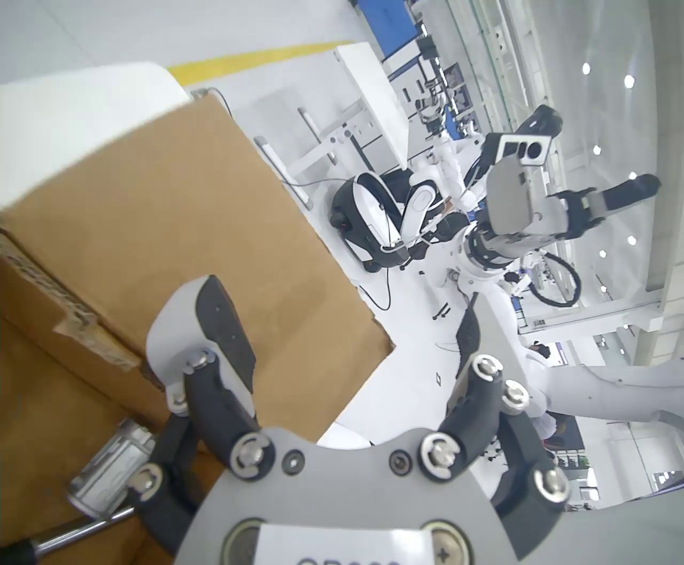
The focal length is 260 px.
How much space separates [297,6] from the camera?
2584 millimetres

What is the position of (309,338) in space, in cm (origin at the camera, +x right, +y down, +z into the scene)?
(-2.8, 4.1, 18.9)

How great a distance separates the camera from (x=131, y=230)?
0.13m

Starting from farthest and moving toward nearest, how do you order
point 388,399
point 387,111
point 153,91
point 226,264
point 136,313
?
point 388,399, point 387,111, point 153,91, point 226,264, point 136,313

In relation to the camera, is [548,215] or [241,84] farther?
[241,84]

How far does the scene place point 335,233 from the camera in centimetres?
190.0

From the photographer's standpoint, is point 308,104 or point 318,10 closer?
point 308,104

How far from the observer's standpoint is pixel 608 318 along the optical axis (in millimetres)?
4505

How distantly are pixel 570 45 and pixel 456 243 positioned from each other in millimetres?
9986

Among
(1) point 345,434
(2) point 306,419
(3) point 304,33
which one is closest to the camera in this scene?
(2) point 306,419

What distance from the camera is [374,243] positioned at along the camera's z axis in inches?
71.03

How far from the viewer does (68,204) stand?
0.11 m

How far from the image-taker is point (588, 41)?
5501 mm

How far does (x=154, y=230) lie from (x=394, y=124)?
1.58m

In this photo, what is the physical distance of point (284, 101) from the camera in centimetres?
185.7

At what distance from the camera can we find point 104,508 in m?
0.17

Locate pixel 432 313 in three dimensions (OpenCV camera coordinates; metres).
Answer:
(1.056, 0.393, 3.207)

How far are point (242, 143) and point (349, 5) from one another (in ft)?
22.93

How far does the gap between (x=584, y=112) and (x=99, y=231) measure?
10559 millimetres

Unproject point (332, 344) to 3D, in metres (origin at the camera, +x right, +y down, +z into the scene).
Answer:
(-0.012, 0.049, 0.202)

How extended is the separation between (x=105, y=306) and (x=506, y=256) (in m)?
0.34

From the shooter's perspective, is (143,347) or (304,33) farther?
(304,33)

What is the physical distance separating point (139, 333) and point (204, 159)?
0.10m
